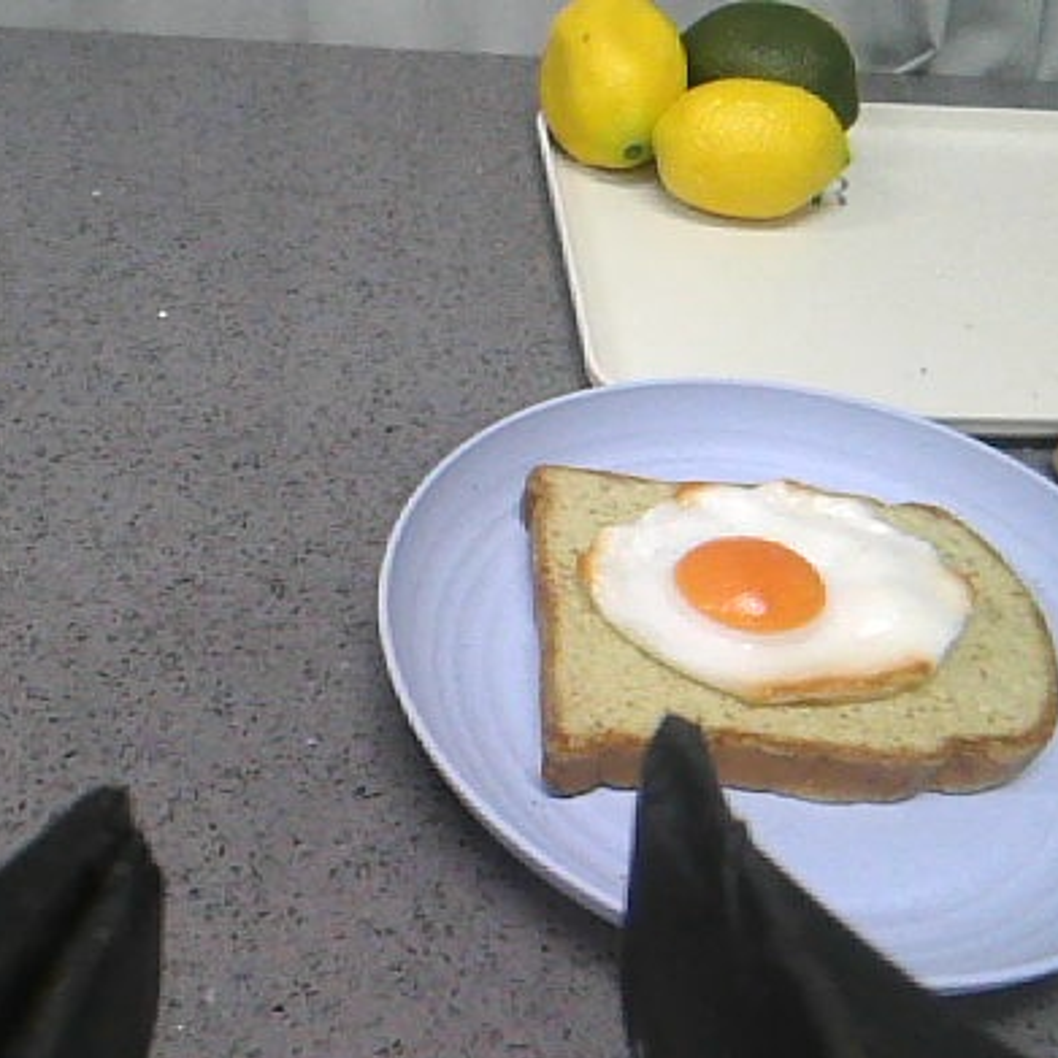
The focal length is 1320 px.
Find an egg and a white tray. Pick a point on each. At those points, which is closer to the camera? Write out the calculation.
Egg: pixel (775, 593), depth ≈ 35.8 cm
White tray: pixel (1007, 282), depth ≈ 56.3 cm
Compare the depths: 35.8 < 56.3
Closer: egg
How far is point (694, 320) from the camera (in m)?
0.529
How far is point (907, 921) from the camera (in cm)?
32.4
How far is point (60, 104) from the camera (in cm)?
64.8
